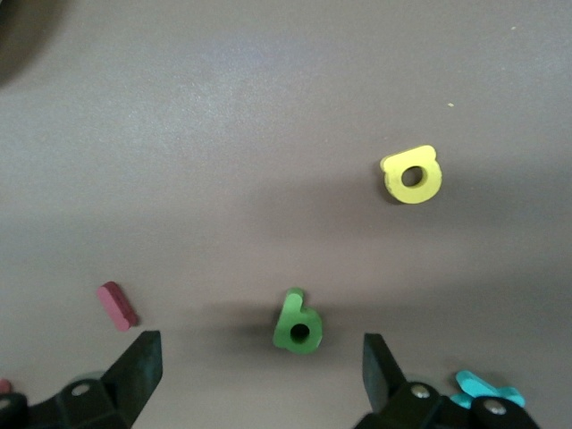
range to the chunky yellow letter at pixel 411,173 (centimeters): 16.7
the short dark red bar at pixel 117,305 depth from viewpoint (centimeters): 19.0
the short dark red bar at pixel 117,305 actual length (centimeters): 2.8
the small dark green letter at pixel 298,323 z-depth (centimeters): 18.7
